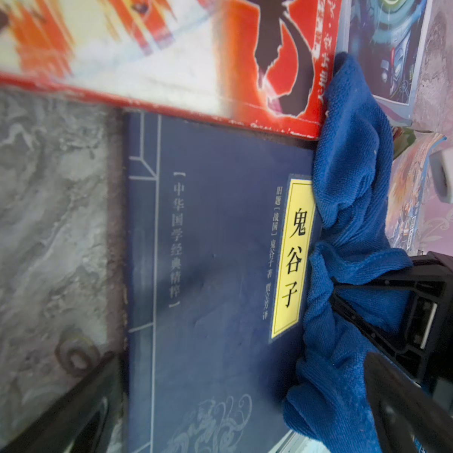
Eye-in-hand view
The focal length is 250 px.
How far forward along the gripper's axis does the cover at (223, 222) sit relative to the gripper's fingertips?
4.0 cm
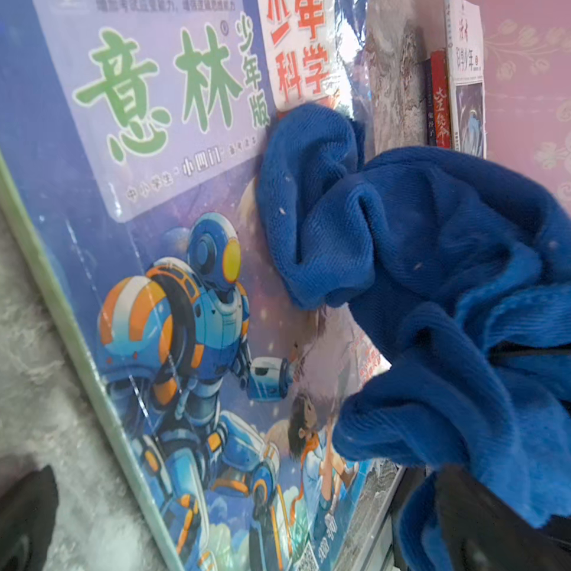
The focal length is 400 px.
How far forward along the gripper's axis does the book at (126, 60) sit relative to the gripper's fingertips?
5.8 cm
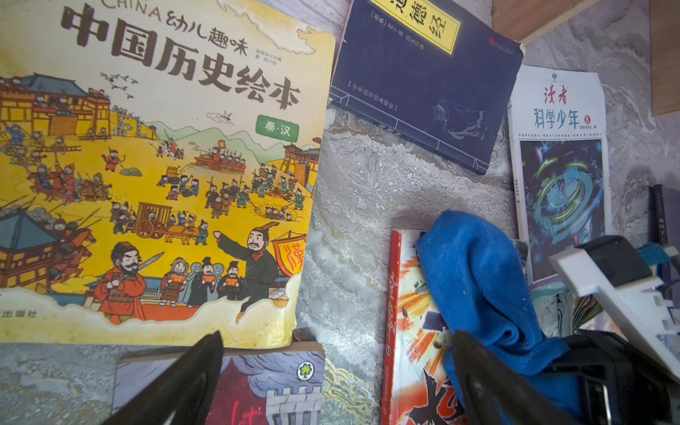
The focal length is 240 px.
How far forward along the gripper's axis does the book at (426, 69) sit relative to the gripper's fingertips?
19.0 cm
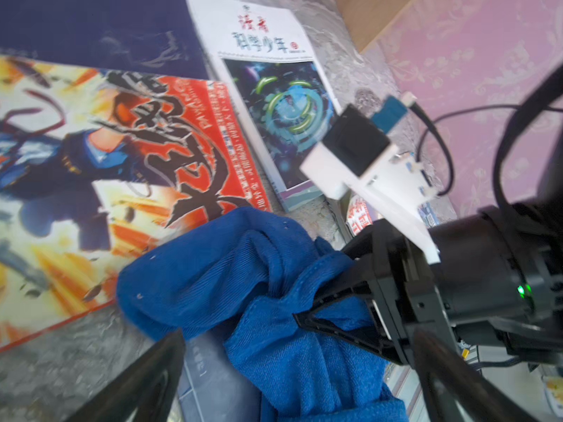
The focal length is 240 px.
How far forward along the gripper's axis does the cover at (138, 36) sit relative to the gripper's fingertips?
18.4 cm
